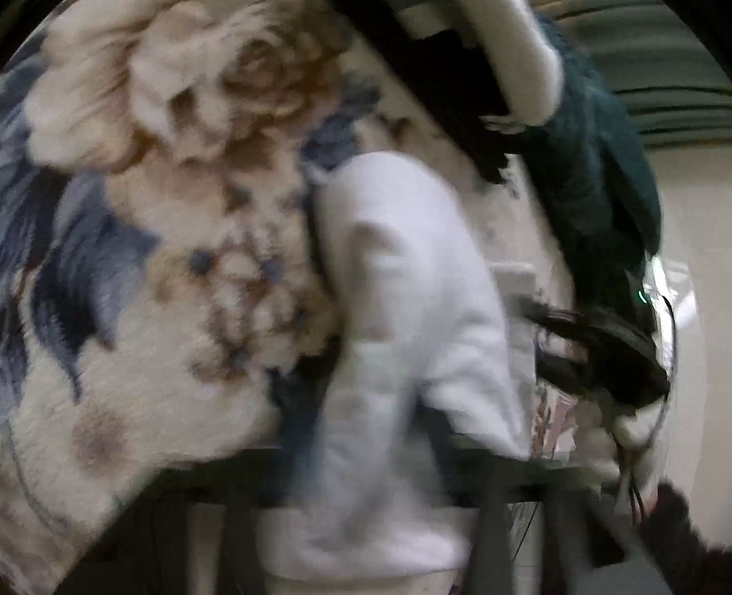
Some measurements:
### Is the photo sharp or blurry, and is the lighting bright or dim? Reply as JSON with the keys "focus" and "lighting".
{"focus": "blurry", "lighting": "dim"}

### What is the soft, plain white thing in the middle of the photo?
A piece of white fabric

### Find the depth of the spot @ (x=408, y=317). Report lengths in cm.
Approx. 10.9 centimetres.

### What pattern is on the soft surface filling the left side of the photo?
It has a pattern of large beige flowers with dark blue-grey leaves.

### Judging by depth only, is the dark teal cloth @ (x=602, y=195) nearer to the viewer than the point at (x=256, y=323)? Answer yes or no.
No.

